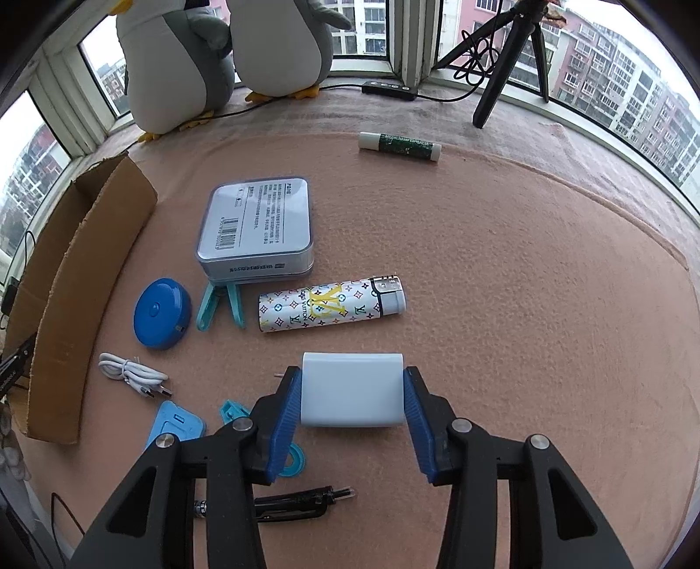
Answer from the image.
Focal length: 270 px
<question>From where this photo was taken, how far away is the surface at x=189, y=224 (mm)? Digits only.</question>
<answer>191</answer>
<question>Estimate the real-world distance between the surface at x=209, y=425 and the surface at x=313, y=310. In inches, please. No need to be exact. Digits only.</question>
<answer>4</answer>
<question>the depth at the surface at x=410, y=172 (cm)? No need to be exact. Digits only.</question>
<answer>20</answer>
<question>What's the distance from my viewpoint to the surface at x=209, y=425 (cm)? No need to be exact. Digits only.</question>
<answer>13</answer>
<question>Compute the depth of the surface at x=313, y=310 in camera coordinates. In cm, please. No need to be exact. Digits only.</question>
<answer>15</answer>
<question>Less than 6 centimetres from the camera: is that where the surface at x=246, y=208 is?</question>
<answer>no</answer>
